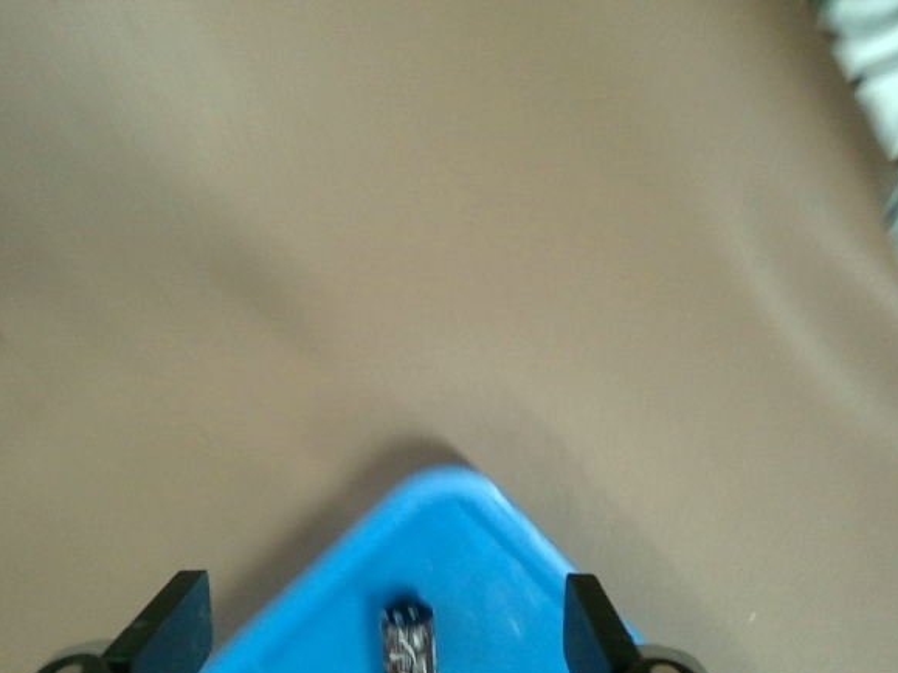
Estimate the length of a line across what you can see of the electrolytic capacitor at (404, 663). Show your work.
Actual span ~ 2.6 cm
Opposite edges: (385, 664), (434, 662)
Span in the image = sqrt((434 - 385)**2 + (664 - 662)**2) = 49 px
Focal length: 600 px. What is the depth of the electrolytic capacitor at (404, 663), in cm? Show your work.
Depth = focal length * actual span / span in the image = 600 * 2.6 / 49 = 31.8 cm
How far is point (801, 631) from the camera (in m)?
0.39
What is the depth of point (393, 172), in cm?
30.3
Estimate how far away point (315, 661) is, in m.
0.34
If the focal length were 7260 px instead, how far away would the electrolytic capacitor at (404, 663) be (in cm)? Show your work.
Depth = focal length * actual span / span in the image = 7260 * 2.6 / 49 = 385.2 cm
